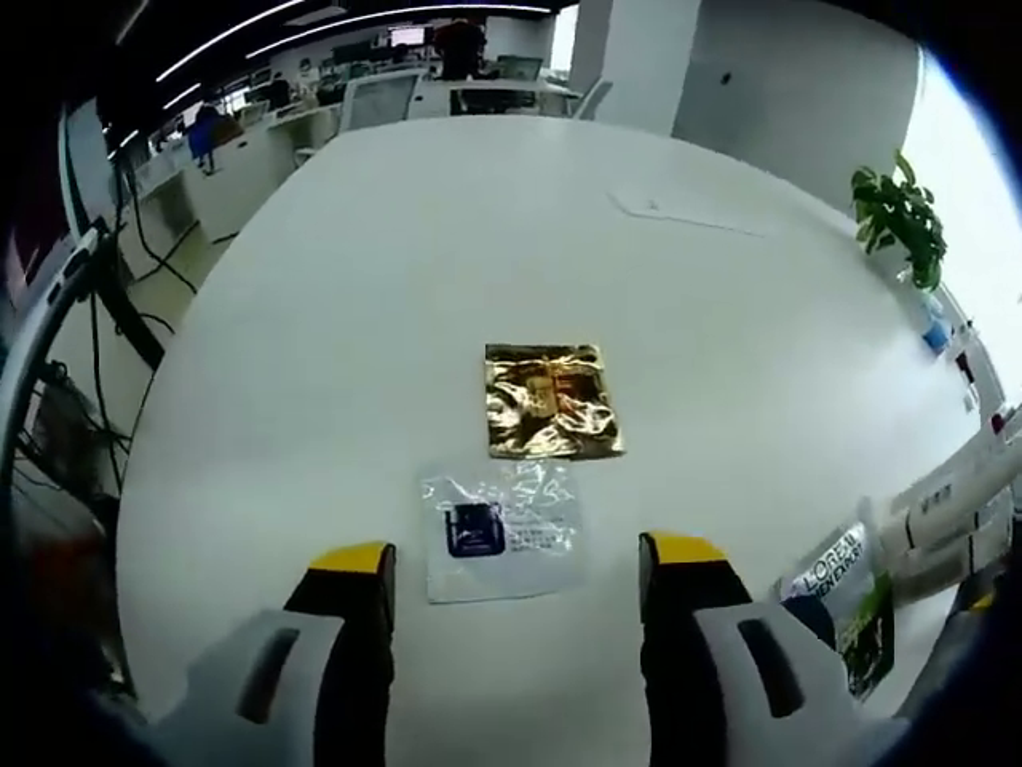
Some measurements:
**Question:** how wide would u say the square gold foil sachet is
Answer in centimetres.
**Answer:** about 6.1 centimetres

